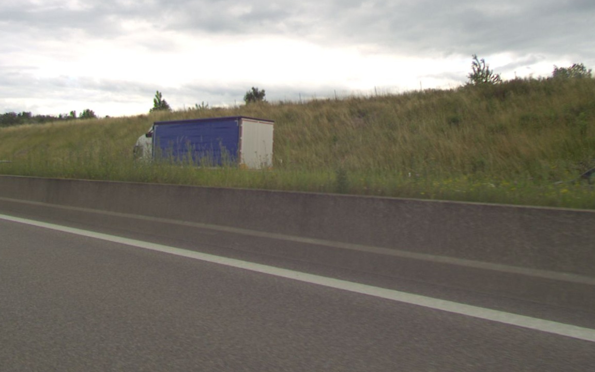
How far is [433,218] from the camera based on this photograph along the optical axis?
590 centimetres

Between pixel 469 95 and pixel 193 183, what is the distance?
125 feet

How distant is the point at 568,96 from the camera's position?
37.6 metres

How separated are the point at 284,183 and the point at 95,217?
4.63m

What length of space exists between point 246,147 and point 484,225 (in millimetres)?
21338

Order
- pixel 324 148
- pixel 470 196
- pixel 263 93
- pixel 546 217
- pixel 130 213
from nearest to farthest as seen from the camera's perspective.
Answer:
pixel 546 217, pixel 470 196, pixel 130 213, pixel 324 148, pixel 263 93

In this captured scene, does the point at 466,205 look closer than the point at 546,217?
No

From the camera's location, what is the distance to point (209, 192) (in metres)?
8.41

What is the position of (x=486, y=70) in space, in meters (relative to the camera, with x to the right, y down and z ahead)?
(19.21, -11.47, 52.05)

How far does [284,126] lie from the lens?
26126 millimetres

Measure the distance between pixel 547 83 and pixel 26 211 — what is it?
38.9 metres

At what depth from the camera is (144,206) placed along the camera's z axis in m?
9.61

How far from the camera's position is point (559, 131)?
1356 inches

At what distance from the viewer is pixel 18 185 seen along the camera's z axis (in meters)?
13.4

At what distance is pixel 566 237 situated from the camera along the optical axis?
5.07m

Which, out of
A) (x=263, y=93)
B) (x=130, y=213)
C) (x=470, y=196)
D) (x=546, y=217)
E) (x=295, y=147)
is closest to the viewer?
(x=546, y=217)

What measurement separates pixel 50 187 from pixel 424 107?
36847 mm

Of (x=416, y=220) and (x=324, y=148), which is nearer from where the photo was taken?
(x=416, y=220)

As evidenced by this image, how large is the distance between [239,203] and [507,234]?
4.01 metres

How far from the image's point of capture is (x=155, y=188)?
948cm

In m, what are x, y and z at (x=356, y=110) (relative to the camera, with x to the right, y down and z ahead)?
(5.75, -7.13, 49.77)

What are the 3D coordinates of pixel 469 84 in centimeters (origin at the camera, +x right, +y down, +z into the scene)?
(1786, -1027, 5334)

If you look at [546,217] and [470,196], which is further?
[470,196]
